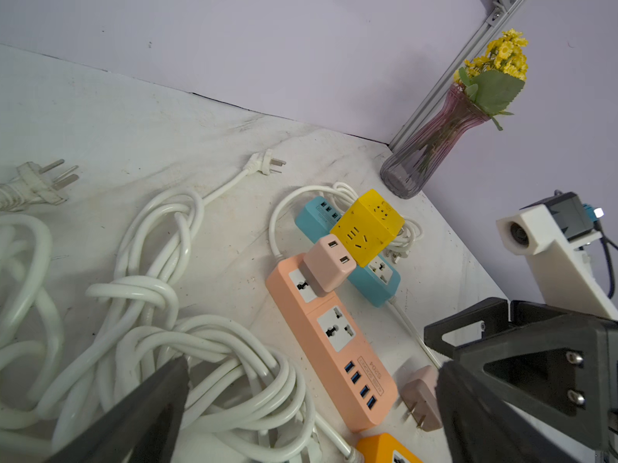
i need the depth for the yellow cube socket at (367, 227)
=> approx. 30.9 centimetres
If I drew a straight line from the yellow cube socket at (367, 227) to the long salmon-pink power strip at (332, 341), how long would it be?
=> approx. 13.0 centimetres
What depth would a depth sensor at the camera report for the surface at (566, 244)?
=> approx. 18.7 centimetres
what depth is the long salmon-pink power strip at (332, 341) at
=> approx. 24.4 centimetres
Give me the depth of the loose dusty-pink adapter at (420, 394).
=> approx. 26.3 centimetres
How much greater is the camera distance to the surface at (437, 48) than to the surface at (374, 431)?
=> approx. 33.9 centimetres
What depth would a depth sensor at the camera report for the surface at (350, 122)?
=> approx. 63.6 centimetres
